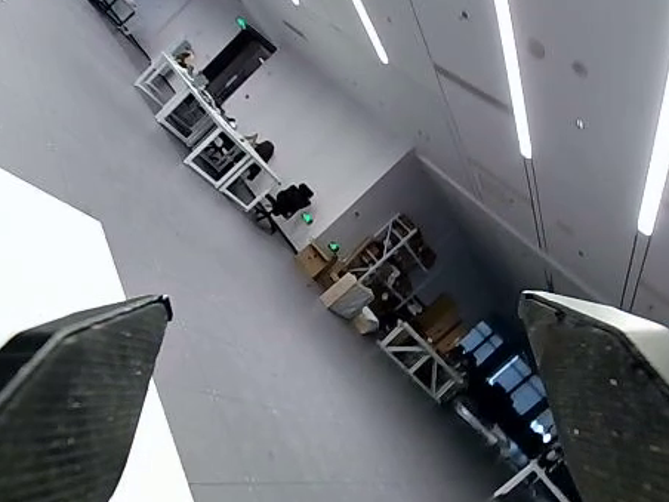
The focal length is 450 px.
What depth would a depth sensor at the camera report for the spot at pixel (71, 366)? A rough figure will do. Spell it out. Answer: seven centimetres
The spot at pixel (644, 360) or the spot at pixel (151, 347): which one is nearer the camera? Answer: the spot at pixel (644, 360)
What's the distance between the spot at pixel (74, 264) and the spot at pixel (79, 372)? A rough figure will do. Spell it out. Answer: sixty-nine centimetres
